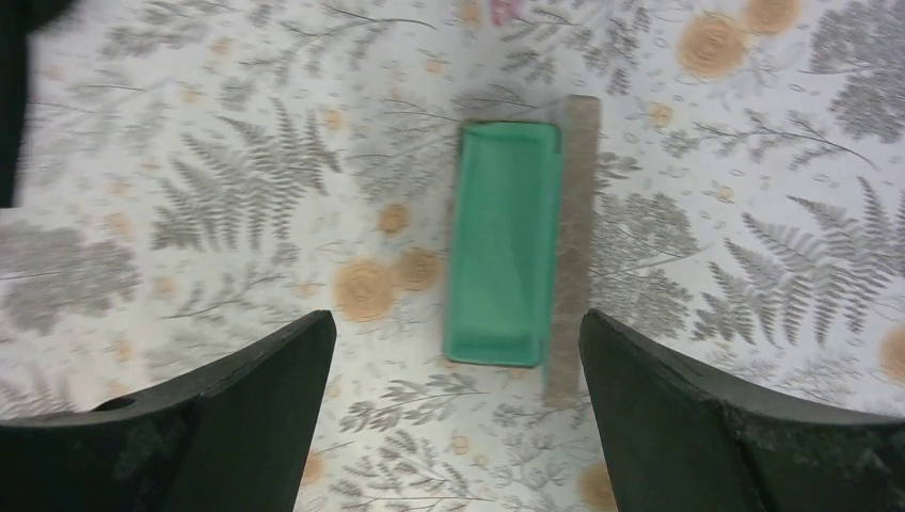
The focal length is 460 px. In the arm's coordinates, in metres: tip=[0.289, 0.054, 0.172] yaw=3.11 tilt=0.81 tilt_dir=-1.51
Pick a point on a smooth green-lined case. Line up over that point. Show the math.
Smooth green-lined case: at (510, 164)
Going straight down, the gripper lands at: (481, 271)
Offset right in the image ~ 0.019 m
Offset up in the image ~ 0.070 m
Image right, in the arm's axes = (cos(yaw), sin(yaw)) = (cos(3.11), sin(3.11)) = (-1.000, 0.032)
Image up, in the arm's axes = (-sin(yaw), cos(yaw)) = (-0.032, -1.000)
Move = offset right * image right + offset up * image up = 0.019 * (-1.000, 0.032) + 0.070 * (-0.032, -1.000) = (-0.021, -0.069) m
New position = tip + move = (0.289, 0.054) + (-0.021, -0.069) = (0.268, -0.015) m
Distance to move = sqrt((-0.021)**2 + (-0.069)**2) = 0.072 m
Lined up already (within 0.02 m)? 0.072 >= 0.02, so no
